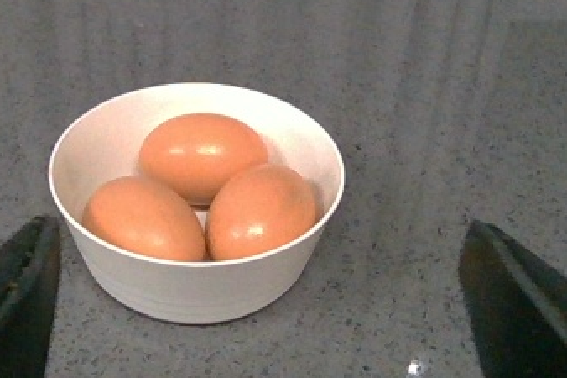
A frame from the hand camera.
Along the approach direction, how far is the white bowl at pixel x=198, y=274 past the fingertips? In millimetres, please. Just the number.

91

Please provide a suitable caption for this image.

Three brown eggs in a white bowl

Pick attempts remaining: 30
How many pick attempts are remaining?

There are 30 pick attempts remaining.

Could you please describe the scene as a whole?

A round white bowl holding three brown eggs rests on a speckled grey surface. Dark, blurred gripper fingers appear at the lower left and lower right edges of the view. The rest of the surface in view is largely clear.

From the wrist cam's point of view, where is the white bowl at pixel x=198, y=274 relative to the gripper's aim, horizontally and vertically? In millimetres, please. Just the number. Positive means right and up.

(-8, -99)

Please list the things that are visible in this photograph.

The photograph shows three brown eggs, a white bowl, a speckled grey surface and two dark gripper fingers.

